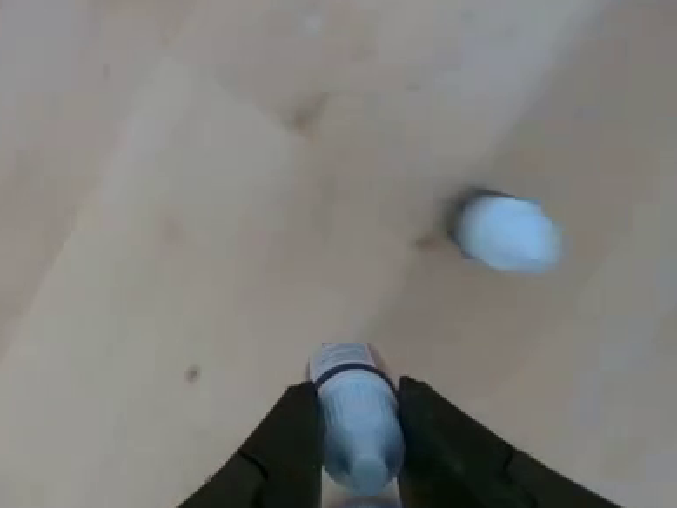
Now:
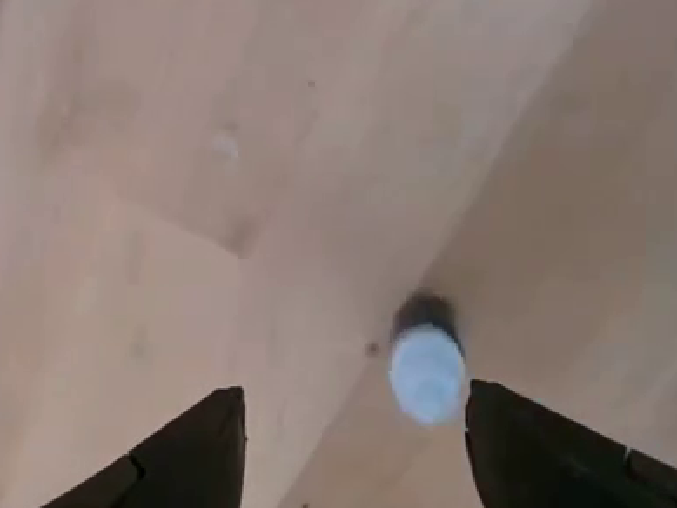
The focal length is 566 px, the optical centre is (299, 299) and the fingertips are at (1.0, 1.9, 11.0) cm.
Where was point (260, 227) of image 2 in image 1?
[324, 113]
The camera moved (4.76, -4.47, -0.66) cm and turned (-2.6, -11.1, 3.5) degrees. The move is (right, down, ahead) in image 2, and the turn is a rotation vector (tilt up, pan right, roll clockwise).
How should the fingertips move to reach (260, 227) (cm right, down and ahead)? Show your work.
Same point in image 1: (324, 113)
Lens distortion: small
Corrected for the turn = (324, 113) rotated by (2.6, 11.1, -3.5) degrees = (425, 74)
Shift in x = 425 - 260 = 165 px
Pixels from centre = 425 - 299 = 126 px
Depth = (focal length * move right - pixels from centre * move ahead) / shift = (566 * 4.76 - 126 * (-0.66)) / 165 = (2694.16 - (-83.16)) / 165 = 2777.32 / 165 = 16.8 cm
Right of the camera = (x - centre x) * depth / focal length = (260 - 299) * 16.8 / 566 = -1.2 cm
Down from the camera = (y - centre y) * depth / focal length = (227 - 299) * 16.8 / 566 = -2.1 cm
From the fingertips = (right, down, depth) - fingertips = (-1.2, -2.1, 16.8) - (1.0, 1.9, 11.0) = (-2.2, -4.0, 5.8) cm
Is that point where the fingertips would close? no
